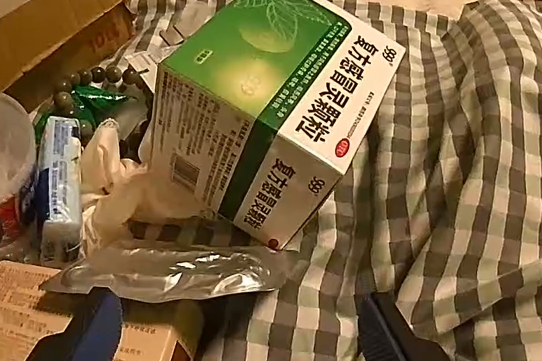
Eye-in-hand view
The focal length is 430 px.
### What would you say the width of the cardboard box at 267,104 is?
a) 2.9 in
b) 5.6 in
a) 2.9 in

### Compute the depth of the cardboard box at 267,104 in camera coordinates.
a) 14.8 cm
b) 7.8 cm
a) 14.8 cm

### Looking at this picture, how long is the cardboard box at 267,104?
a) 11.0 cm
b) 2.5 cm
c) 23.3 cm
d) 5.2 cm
a) 11.0 cm

